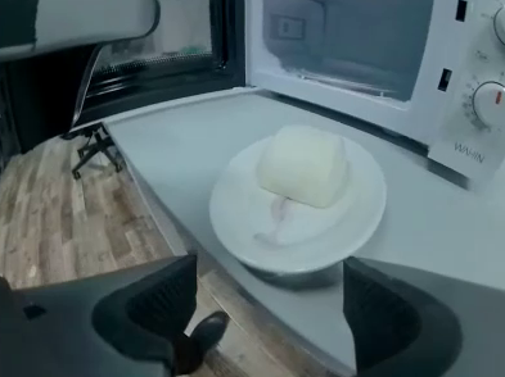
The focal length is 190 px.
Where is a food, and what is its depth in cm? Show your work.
Position in the image: (303, 166)
Endpoints: (265, 150), (346, 178)
Size in the image = sqrt((346 - 265)^2 + (178 - 150)^2) = 86 px
True size ≈ 5.9 cm
Depth = focal length * true size / size in the image = 190 * 5.9 / 86 = 13.0 cm
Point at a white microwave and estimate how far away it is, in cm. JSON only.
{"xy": [420, 42], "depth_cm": 31.8}
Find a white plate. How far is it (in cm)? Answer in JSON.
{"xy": [264, 245], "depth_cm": 10.4}
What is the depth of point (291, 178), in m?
0.13
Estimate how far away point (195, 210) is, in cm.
14.5
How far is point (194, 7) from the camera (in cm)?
25.0
